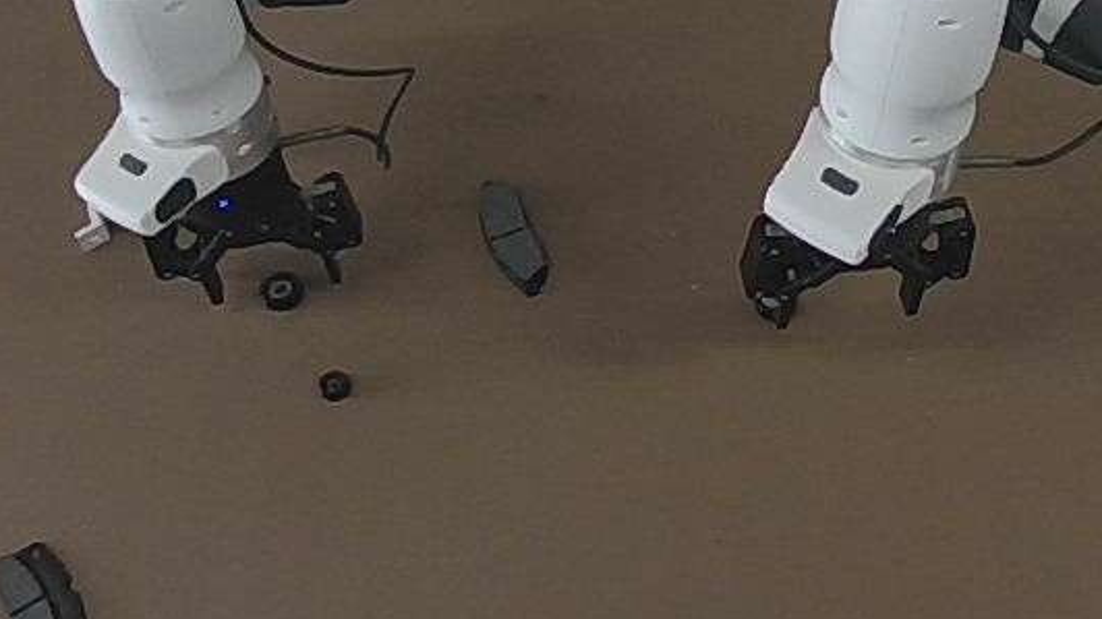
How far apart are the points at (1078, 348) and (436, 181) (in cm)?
54.0
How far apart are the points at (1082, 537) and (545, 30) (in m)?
0.63
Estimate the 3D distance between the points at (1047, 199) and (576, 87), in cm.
42.0
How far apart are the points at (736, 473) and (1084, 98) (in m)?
0.47
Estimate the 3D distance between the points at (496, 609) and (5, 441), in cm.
38.5
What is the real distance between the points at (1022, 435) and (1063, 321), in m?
0.11
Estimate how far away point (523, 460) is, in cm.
92.5
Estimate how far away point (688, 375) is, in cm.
96.7
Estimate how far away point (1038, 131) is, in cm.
110.8
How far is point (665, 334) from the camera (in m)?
0.99
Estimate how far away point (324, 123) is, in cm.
110.3
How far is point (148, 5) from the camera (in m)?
0.72
